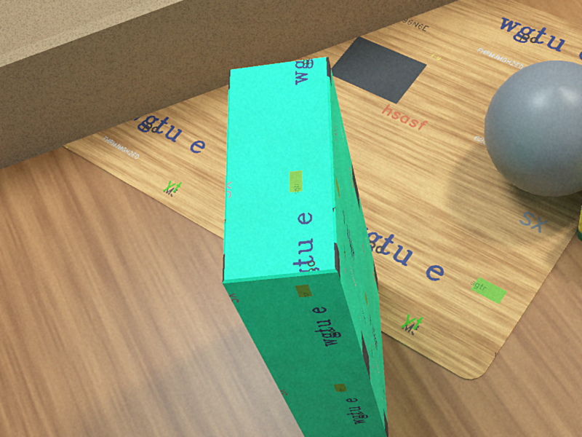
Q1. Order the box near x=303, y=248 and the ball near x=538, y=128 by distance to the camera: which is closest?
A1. The box.

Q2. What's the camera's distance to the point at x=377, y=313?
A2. 43.1cm.

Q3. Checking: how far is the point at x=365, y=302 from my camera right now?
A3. 36.8cm.

